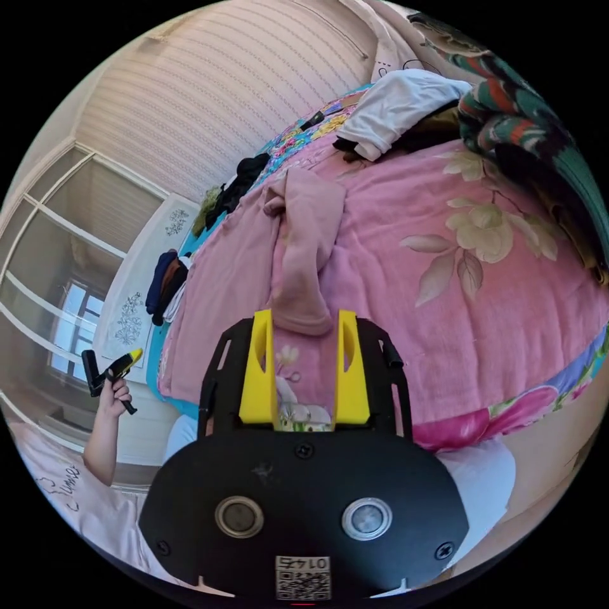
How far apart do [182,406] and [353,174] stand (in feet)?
2.383

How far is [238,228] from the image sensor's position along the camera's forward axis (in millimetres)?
490

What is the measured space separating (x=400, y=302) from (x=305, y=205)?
0.170 metres

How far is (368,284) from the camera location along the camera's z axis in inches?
6.55

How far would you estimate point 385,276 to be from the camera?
158mm

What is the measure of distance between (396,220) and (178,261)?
832 millimetres

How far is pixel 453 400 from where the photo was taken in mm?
97

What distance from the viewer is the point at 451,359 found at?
105 millimetres

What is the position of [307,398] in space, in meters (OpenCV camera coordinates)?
(0.003, 0.092, 0.177)

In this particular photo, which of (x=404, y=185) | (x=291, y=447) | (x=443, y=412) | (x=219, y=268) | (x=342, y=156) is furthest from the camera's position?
(x=219, y=268)

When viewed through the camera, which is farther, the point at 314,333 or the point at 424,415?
the point at 314,333

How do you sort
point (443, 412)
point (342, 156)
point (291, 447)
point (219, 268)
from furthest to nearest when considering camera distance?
point (219, 268)
point (342, 156)
point (443, 412)
point (291, 447)

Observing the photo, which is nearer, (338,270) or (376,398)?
(376,398)

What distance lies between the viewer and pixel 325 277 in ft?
0.677

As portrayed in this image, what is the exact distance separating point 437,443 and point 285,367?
17.9 centimetres

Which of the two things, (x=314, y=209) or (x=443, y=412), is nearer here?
(x=443, y=412)

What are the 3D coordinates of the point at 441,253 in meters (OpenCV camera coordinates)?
(0.125, -0.053, 0.131)

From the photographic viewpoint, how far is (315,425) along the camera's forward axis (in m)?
0.171

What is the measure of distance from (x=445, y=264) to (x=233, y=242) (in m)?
0.508

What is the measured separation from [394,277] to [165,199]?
2.230 metres

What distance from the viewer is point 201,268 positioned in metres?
0.599

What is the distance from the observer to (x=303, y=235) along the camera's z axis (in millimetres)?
185

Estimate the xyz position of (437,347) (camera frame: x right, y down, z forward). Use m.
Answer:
(0.102, 0.028, 0.114)
